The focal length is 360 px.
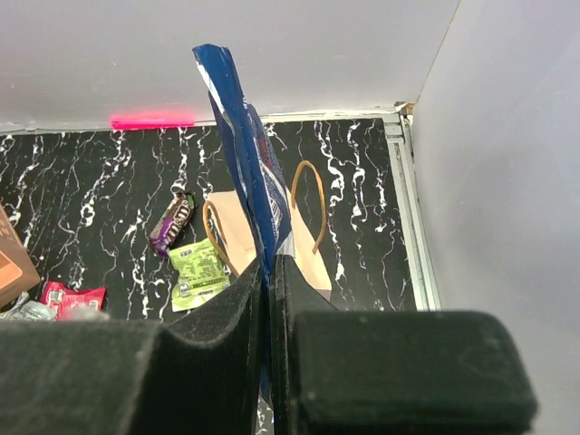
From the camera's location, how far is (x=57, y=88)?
618 mm

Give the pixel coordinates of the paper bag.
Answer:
[237, 231]

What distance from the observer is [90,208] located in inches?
24.21

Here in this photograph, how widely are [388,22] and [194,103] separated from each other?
1.189 feet

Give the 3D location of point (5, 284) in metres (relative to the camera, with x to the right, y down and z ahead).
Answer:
(-0.420, 0.093, 0.520)

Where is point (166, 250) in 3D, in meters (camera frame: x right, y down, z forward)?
(-0.197, 0.047, 0.564)

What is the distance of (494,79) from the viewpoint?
1.334 feet

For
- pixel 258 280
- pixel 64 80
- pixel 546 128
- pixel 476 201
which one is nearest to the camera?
pixel 258 280

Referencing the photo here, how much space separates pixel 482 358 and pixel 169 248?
58.0 cm

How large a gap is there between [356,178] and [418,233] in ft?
0.465

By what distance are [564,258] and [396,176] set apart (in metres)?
0.342

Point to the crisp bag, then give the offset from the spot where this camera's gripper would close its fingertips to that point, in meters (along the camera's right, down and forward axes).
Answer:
[249,164], offset (-0.006, -0.035, -0.031)

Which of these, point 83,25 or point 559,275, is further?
point 83,25

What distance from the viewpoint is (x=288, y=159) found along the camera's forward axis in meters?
0.648

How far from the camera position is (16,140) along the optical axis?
0.677 m

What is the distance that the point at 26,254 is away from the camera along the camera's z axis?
577 mm

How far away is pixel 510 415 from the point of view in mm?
29

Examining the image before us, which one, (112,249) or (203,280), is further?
(112,249)

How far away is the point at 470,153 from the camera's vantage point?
1.513 ft
